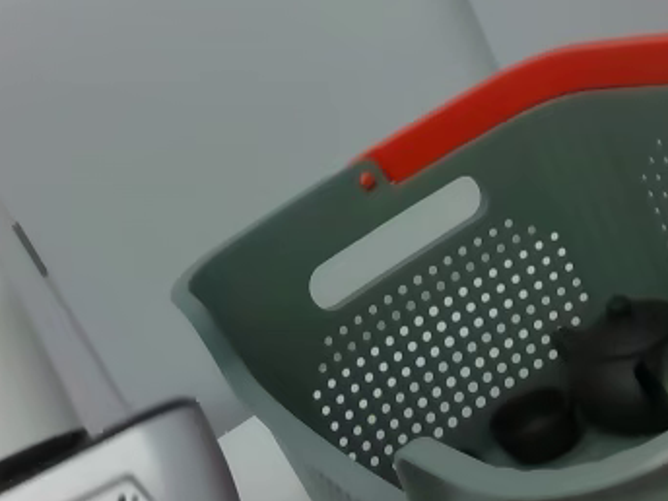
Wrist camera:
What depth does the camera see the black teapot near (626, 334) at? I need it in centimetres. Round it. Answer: 59
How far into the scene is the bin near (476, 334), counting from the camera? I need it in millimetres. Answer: 622
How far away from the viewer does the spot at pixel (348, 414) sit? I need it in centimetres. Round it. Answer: 60
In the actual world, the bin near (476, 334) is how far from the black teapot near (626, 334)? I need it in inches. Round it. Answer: 3
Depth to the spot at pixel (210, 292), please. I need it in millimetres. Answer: 558
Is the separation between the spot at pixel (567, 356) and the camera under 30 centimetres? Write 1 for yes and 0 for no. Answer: 0
